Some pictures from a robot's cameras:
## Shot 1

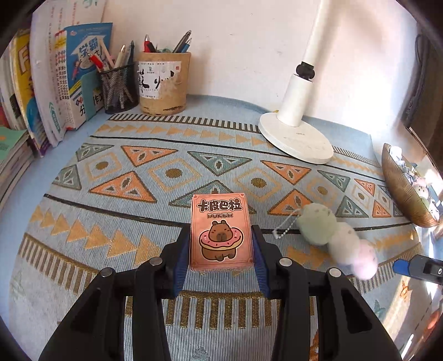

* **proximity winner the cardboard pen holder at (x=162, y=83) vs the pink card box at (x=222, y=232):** pink card box
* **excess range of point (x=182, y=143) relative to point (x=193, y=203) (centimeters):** 10.9
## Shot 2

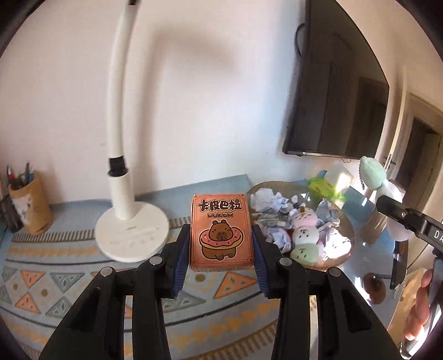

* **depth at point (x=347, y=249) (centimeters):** 23.3
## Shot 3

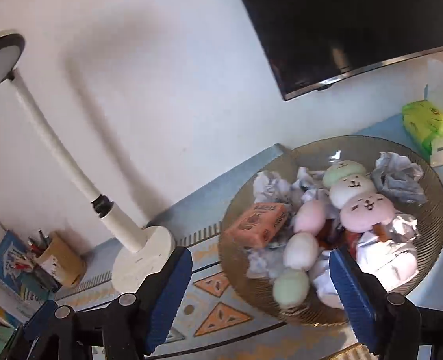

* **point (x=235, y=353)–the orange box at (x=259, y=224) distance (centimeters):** 15.9
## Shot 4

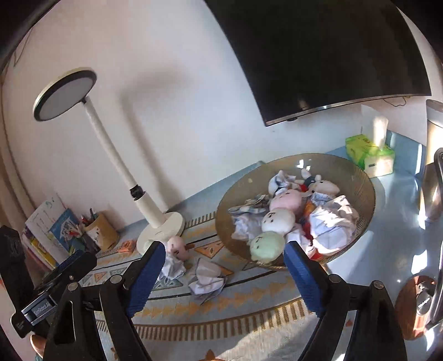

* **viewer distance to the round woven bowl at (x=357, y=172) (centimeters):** 23.0
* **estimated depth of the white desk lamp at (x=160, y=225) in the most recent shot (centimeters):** 45.7
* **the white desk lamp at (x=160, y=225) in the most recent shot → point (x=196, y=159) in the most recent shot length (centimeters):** 20.8
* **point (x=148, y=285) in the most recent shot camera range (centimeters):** 7.9
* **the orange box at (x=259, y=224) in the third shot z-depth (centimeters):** 24.3
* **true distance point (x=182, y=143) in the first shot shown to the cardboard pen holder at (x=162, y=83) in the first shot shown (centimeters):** 11.9
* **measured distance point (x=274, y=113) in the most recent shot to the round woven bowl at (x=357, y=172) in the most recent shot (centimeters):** 19.6
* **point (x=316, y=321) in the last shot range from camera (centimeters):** 14.7
